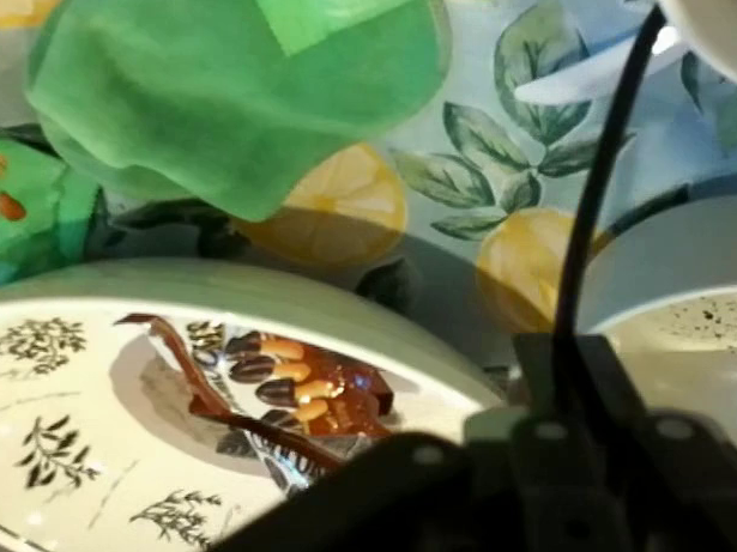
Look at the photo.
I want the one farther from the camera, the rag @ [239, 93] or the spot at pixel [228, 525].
The farther one is the spot at pixel [228, 525].
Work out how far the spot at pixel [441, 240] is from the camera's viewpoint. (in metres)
I'd estimate 0.342 m.
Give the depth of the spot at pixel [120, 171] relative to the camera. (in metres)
Around 0.311 m.
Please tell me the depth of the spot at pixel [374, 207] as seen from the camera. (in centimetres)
About 33.5 cm.
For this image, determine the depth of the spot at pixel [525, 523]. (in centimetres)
9.8 cm, roughly.
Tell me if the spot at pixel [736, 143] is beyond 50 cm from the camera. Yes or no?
no
